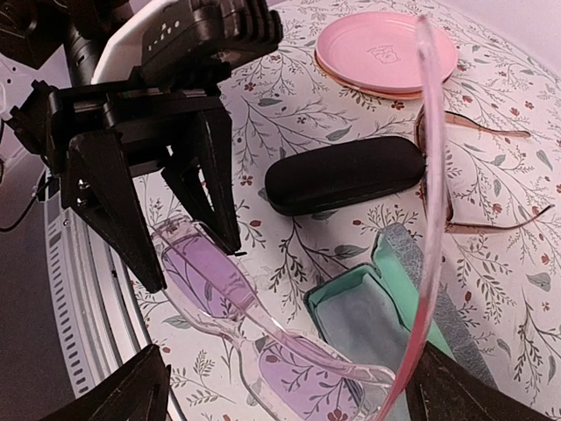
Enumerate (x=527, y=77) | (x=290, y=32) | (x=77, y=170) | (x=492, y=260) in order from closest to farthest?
1. (x=77, y=170)
2. (x=492, y=260)
3. (x=527, y=77)
4. (x=290, y=32)

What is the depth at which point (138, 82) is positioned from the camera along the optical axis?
0.427 feet

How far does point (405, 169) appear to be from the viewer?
266mm

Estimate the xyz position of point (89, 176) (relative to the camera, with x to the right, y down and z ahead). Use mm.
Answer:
(-82, -14, 110)

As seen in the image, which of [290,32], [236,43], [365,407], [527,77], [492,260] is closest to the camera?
[236,43]

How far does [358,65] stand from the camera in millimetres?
366

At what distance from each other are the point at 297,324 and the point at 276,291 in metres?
0.036

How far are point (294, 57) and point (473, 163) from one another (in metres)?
0.301

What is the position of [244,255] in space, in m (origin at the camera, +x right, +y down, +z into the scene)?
(-0.037, 0.045, 0.287)

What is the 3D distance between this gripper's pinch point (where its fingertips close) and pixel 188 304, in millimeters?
61

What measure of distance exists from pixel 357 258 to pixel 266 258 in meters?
0.084

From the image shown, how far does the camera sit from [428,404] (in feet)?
0.248

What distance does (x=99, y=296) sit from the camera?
0.956ft

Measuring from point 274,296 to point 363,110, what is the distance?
243 mm

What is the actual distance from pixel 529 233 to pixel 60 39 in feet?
1.480

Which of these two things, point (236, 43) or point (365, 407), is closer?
point (236, 43)

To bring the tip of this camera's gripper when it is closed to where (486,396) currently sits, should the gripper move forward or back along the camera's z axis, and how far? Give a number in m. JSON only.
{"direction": "back", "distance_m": 0.041}

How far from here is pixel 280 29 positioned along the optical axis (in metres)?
0.088

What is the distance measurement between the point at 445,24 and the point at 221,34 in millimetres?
554

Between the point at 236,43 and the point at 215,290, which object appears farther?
the point at 215,290

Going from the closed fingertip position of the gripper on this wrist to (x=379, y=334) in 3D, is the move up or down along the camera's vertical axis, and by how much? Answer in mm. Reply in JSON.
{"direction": "down", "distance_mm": 49}

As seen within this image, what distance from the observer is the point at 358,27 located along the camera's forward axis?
399 mm

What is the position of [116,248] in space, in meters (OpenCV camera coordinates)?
(-0.087, 0.021, 0.140)

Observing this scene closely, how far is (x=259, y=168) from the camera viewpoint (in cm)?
33.2

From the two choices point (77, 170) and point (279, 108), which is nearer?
point (77, 170)

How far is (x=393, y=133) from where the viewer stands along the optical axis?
1.061 feet

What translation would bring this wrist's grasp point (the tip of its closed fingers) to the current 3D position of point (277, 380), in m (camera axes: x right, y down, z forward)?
(-0.005, 0.093, 0.133)
